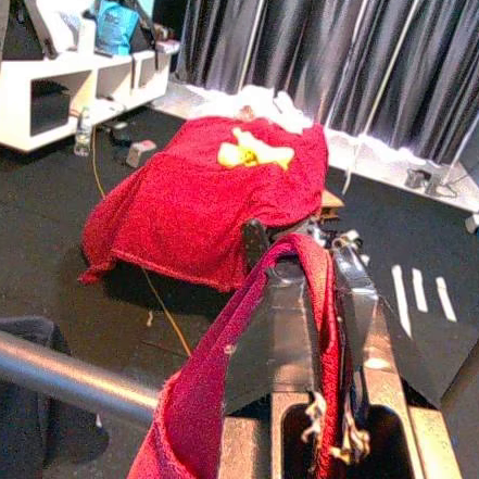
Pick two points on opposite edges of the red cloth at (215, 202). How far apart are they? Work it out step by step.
Physical span ~ 63.8 cm
Opposite edges: (106, 196), (316, 209)
Apparent span = sqrt((316 - 106)**2 + (209 - 196)**2) = 210 px
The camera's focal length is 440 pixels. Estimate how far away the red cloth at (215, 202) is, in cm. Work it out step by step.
Depth = focal length * physical span / apparent span = 440 * 63.8 / 210 = 133.7 cm
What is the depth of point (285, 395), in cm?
6.1
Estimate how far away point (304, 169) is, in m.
1.493
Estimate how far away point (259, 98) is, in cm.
164.0
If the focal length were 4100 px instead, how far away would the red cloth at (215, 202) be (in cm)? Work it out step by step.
Depth = focal length * physical span / apparent span = 4100 * 63.8 / 210 = 1245.6 cm
